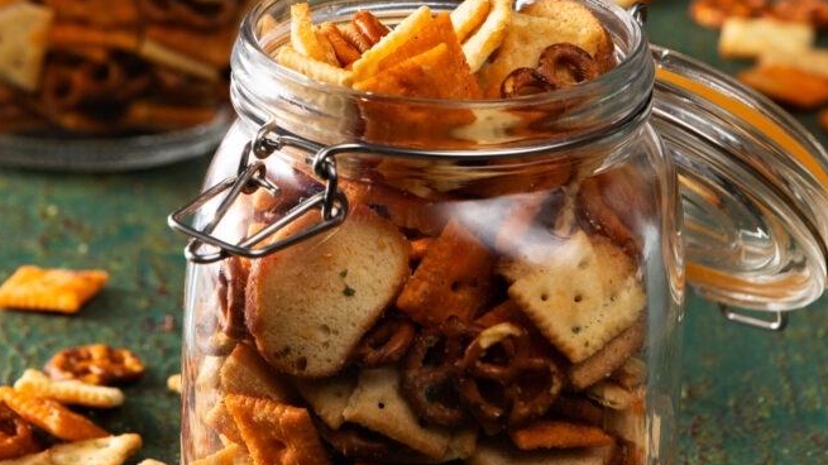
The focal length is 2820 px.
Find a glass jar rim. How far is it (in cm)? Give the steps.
Pixel: (487, 114)
Edge pixels: (234, 52), (654, 78)
Size in pixels = √((654 - 234)² + (78 - 52)²) = 421 px
True size ≈ 8.8 cm
Distance from the camera = focal length × true size / size in pixels = 2820 × 8.8 / 421 = 58.9 cm
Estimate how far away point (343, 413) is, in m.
0.576
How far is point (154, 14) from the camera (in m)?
0.750
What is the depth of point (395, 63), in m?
0.588
